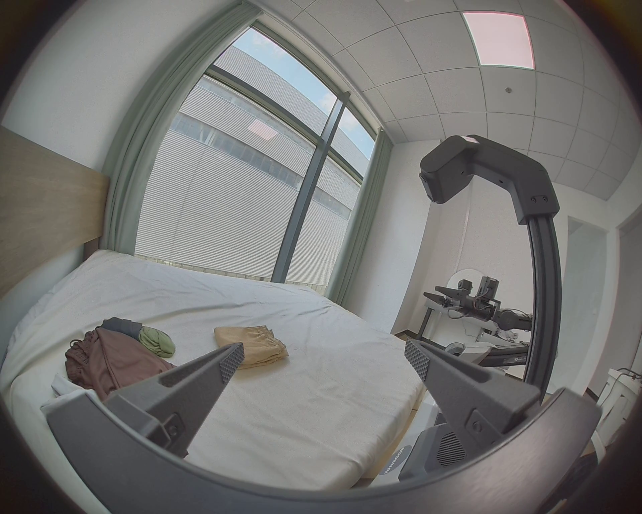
[request] Less than 0.95 m from the camera: is that where point [432, 120] is? Return JSON.
[reply] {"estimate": false}
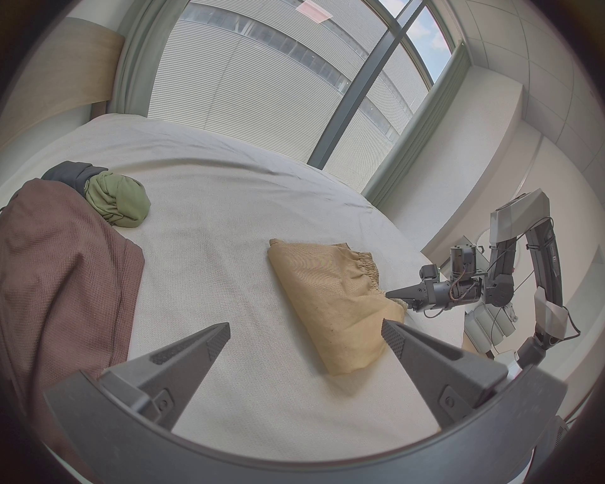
[request] Less than 0.65 m from the camera: is that where point [289, 94] is? Return JSON.
[reply] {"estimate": false}
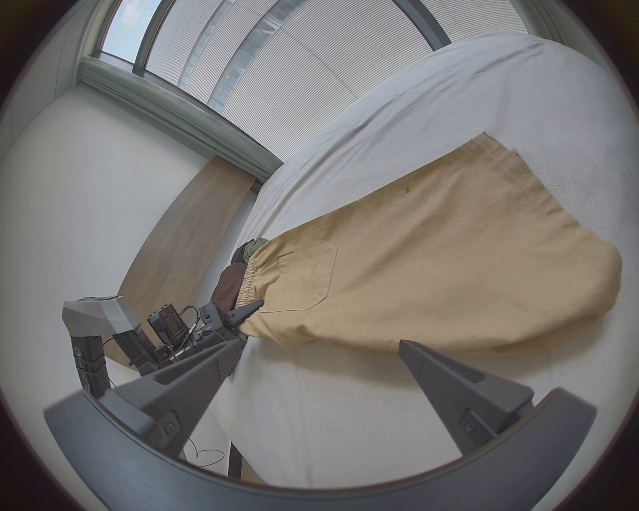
[request] Less than 0.094 m from the camera: is that where point [281, 341] is? Return JSON.
[reply] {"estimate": false}
